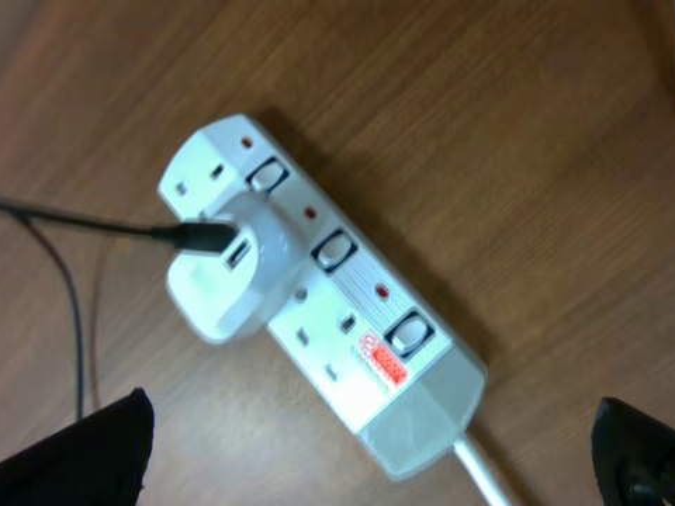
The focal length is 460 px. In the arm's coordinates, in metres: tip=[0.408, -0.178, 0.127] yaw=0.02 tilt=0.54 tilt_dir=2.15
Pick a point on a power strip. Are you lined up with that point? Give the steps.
Power strip: at (394, 371)
Spot straight below the gripper: (454, 333)
Offset right in the picture ≈ -0.026 m
Offset up in the picture ≈ -0.017 m
Picture right, in the arm's axes = (cos(yaw), sin(yaw)) = (cos(0.02), sin(0.02)) = (1.000, 0.020)
Picture up, in the arm's axes = (-sin(yaw), cos(yaw)) = (-0.020, 1.000)
Move = offset right × picture right + offset up × picture up = -0.026 × (1.000, 0.020) + (-0.017) × (-0.020, 1.000) = (-0.026, -0.018) m
New position = tip + move = (0.408, -0.178) + (-0.026, -0.018) = (0.382, -0.196) m
Distance to move = √((-0.026)² + (-0.018)²) = 0.032 m
Lined up (within 0.02 m)? 0.032 ≥ 0.02, so no
